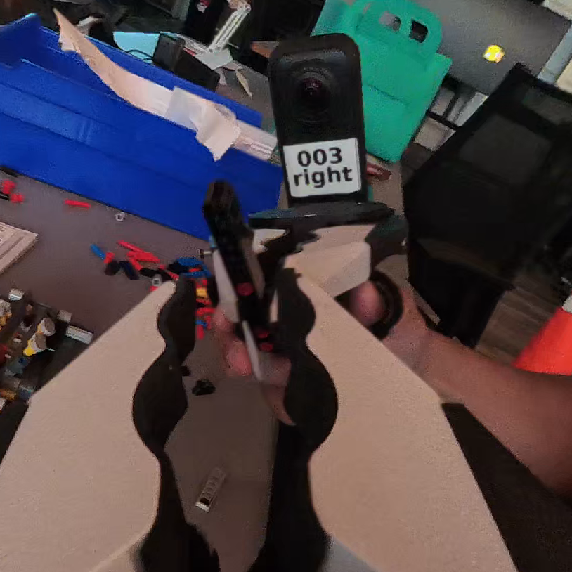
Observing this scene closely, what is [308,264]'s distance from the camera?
201mm

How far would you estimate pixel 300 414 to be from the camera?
4.16 inches

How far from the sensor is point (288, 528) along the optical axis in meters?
0.29

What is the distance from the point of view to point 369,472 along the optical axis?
0.08m

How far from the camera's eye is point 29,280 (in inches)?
15.67

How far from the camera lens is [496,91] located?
4.982 feet

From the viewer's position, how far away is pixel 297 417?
108 mm

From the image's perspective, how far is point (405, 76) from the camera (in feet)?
4.60

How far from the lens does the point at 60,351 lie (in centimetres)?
33.6
